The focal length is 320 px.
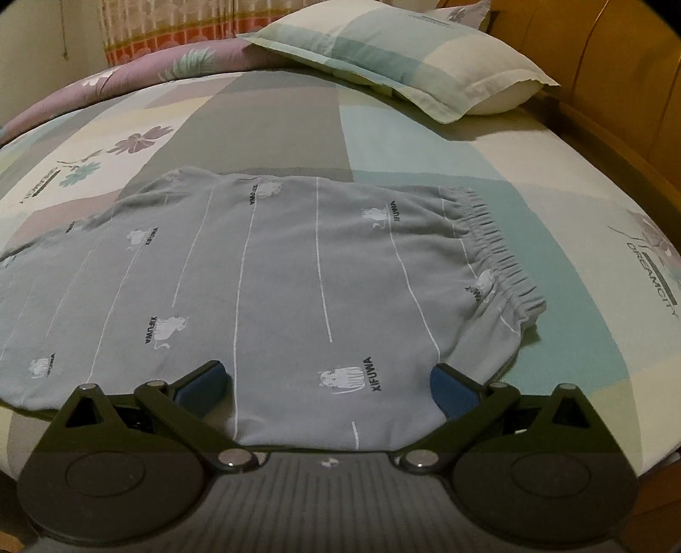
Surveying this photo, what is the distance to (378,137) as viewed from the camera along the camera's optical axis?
0.35 m

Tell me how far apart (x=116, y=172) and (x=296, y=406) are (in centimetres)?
36.1

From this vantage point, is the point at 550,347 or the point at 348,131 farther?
the point at 348,131

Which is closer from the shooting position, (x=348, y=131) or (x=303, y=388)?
(x=303, y=388)

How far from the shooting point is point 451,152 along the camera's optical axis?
0.34 m

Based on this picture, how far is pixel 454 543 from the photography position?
33 millimetres

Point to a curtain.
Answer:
(170, 25)

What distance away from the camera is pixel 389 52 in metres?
0.42

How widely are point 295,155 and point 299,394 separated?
9.99 inches

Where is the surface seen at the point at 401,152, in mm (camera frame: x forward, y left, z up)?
(321, -77, 155)

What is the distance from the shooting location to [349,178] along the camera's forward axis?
27.3 cm

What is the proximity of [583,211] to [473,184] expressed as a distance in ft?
0.49

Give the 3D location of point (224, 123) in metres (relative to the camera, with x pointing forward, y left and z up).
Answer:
(0.388, 0.154, 0.242)

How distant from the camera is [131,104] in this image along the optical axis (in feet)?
1.83

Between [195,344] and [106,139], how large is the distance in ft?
1.65

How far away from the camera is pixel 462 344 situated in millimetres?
152

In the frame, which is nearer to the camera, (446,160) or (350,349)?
(350,349)

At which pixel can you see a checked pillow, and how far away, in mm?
(408, 55), 393 mm

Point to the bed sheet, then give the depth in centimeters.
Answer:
(272, 114), 40.4 centimeters

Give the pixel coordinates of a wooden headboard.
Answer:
(613, 68)

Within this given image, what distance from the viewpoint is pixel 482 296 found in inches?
6.42
